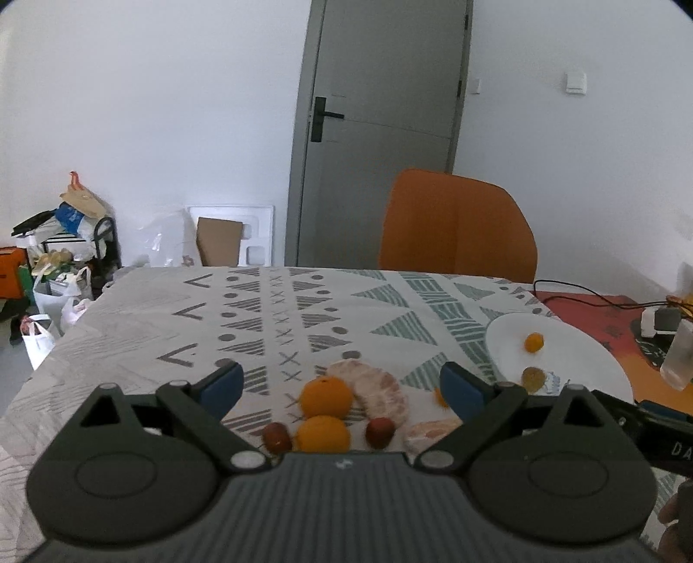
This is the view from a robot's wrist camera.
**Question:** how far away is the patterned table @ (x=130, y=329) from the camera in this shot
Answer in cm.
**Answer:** ~31.5 cm

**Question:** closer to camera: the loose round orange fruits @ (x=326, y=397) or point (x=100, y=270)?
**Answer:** the loose round orange fruits @ (x=326, y=397)

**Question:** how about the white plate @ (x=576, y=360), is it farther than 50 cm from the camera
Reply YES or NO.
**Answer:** NO

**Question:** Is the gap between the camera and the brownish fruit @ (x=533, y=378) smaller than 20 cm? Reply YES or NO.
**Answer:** NO

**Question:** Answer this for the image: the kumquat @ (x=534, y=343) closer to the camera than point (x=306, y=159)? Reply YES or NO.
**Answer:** YES

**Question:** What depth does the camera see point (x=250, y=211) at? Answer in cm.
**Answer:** ~159.9 cm

